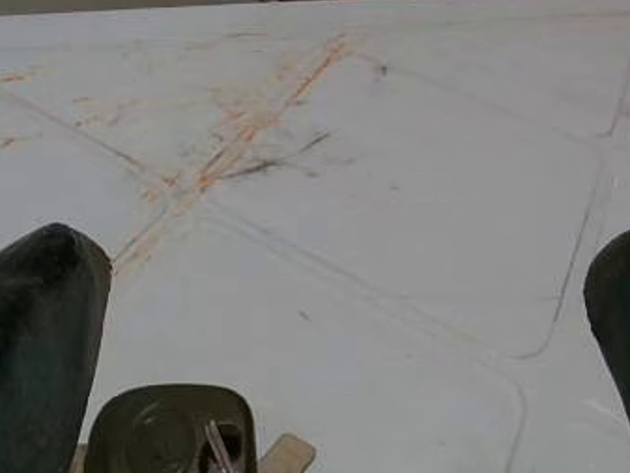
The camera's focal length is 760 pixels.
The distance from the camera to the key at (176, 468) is 14 cm.
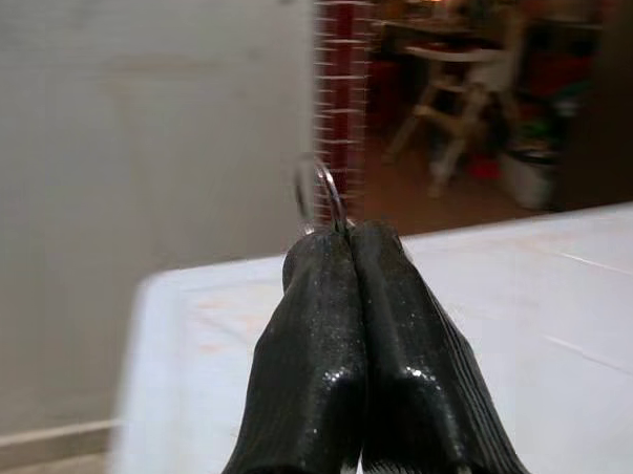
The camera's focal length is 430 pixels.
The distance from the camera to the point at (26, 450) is 89 cm.
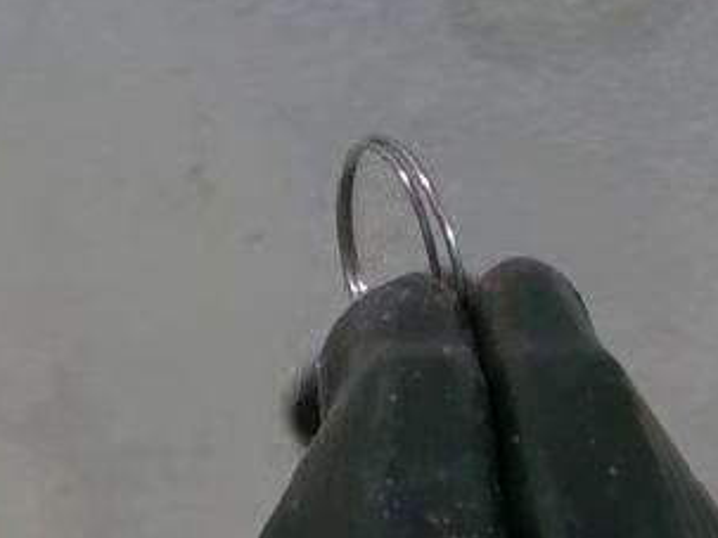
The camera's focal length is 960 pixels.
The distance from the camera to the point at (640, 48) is 26 cm.
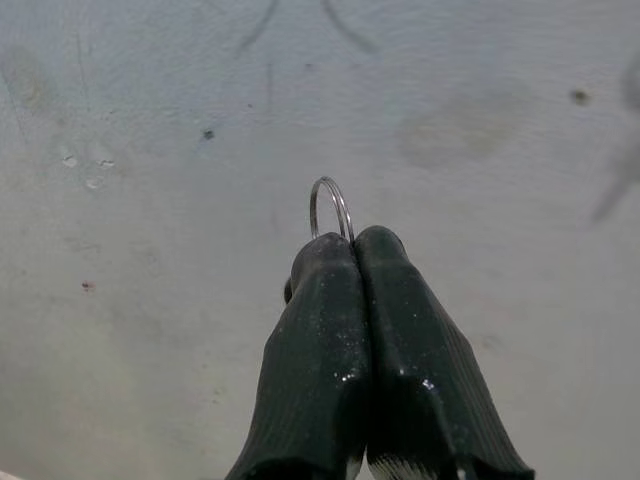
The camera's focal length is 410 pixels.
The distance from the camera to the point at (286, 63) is 27 cm.
